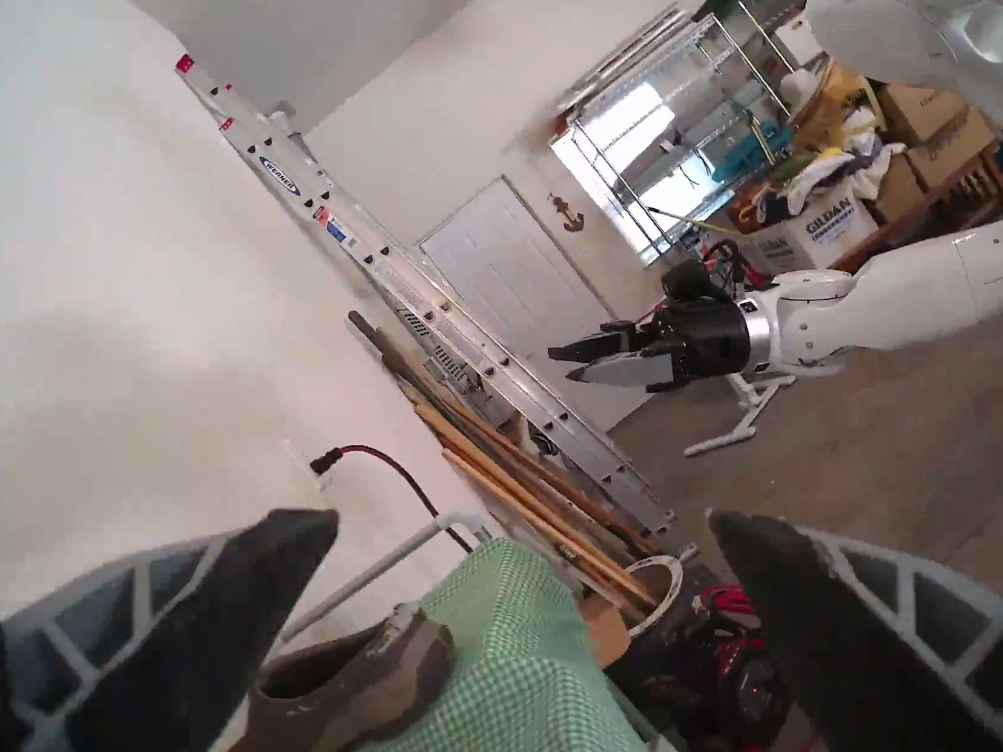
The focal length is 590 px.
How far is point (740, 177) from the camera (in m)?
3.861
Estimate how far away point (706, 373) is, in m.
0.544
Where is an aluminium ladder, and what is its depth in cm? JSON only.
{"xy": [289, 170], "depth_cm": 212.0}
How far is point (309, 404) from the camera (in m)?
1.197
